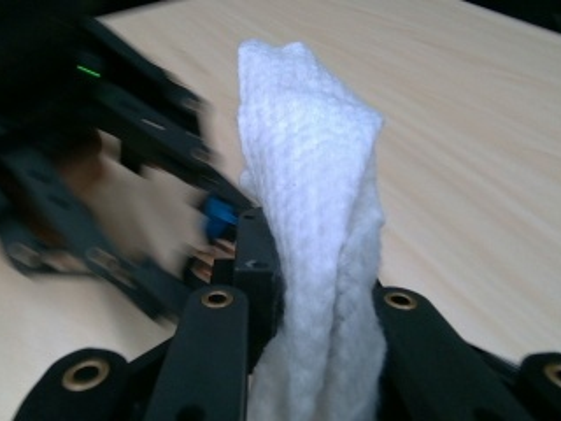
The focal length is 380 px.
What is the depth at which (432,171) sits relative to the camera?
239mm

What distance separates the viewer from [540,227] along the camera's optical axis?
0.211 m

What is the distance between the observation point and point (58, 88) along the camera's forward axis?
11.9 centimetres

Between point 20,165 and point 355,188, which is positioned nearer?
point 355,188

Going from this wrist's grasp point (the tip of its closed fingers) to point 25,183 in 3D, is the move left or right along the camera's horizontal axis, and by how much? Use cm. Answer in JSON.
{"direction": "left", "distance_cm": 7.6}

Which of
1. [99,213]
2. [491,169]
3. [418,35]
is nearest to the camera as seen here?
[99,213]

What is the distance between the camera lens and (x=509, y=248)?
20.2cm

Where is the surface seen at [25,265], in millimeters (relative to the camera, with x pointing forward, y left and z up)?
(104, 74, -16)

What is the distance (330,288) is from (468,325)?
0.416 ft

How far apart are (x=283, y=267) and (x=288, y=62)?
0.206ft

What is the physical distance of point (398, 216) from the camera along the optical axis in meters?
0.214

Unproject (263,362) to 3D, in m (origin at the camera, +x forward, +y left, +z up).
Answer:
(0.077, 0.004, -0.031)

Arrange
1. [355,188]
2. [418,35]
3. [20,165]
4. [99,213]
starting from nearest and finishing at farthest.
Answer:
[355,188], [20,165], [99,213], [418,35]

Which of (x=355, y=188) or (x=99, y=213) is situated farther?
(x=99, y=213)

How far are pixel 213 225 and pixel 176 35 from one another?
0.301 m

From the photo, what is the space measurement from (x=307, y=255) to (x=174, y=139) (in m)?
0.088

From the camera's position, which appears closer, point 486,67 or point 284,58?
point 284,58

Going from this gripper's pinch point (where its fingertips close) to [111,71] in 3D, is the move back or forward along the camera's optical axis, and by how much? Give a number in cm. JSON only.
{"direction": "forward", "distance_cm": 2.6}

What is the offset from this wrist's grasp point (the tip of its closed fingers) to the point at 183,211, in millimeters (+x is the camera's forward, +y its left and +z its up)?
(101, 55, 8)

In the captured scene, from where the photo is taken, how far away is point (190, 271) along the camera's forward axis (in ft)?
0.426

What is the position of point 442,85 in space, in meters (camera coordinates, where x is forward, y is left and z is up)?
(0.308, -0.125, 0.098)

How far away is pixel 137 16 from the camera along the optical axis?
1.301 ft

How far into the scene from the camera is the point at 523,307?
0.589 ft

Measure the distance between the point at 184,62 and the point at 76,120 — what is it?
22.2 cm

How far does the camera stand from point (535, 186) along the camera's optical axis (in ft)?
0.758

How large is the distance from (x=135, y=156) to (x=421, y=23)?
0.341 metres

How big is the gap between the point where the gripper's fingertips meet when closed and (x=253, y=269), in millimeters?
37
